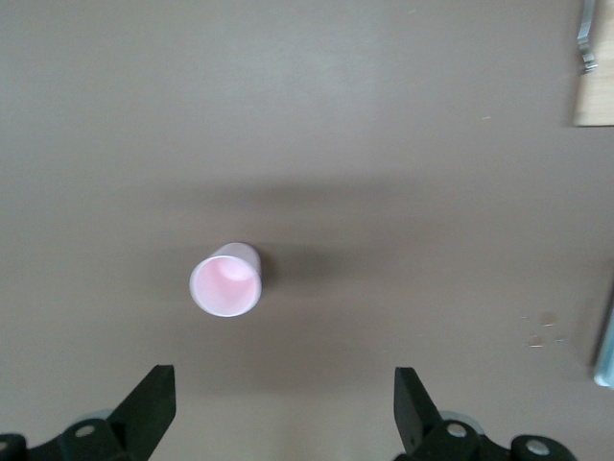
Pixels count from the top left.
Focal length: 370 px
<question>depth from camera for the spot at pixel (145, 117)
Reply in plain English.</question>
<answer>The spot at pixel (145, 117) lies at roughly 44.5 centimetres from the camera.</answer>
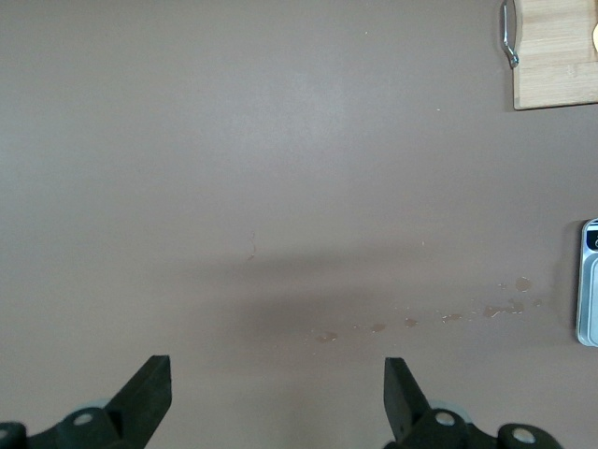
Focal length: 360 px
<question>depth from camera for the spot at pixel (195, 136)
Reply in plain English.</question>
<answer>The spot at pixel (195, 136) lies at roughly 54.0 centimetres from the camera.</answer>
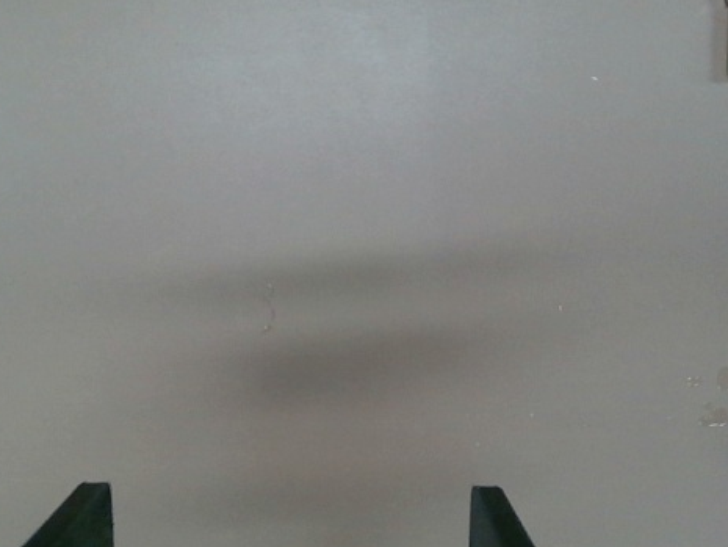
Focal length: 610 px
<question>depth from camera for the spot at pixel (694, 381)
Reply in plain English.</question>
<answer>The spot at pixel (694, 381) lies at roughly 58.0 centimetres from the camera.</answer>
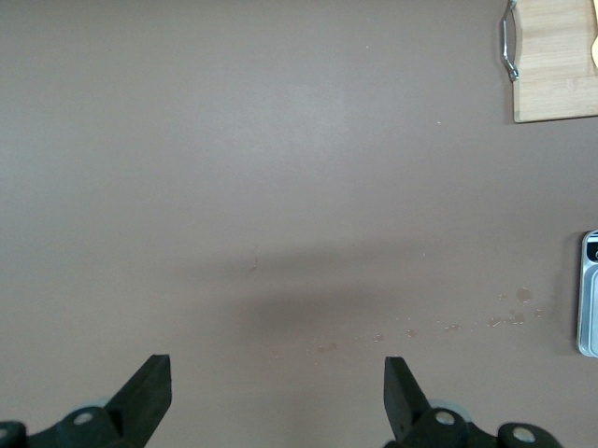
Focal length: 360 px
<question>depth from camera for the spot at pixel (241, 374)
Reply in plain English.</question>
<answer>The spot at pixel (241, 374) lies at roughly 59.6 centimetres from the camera.</answer>
